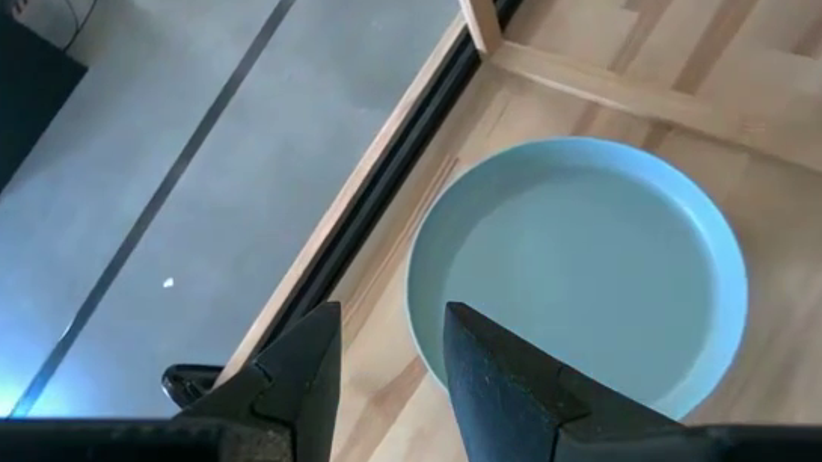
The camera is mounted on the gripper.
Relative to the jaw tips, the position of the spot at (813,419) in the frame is lower.
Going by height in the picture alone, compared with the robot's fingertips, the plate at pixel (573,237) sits higher.
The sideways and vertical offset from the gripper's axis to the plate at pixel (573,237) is 5.0 in right and 1.9 in down.
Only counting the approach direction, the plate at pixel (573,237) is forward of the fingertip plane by 7.6 in.
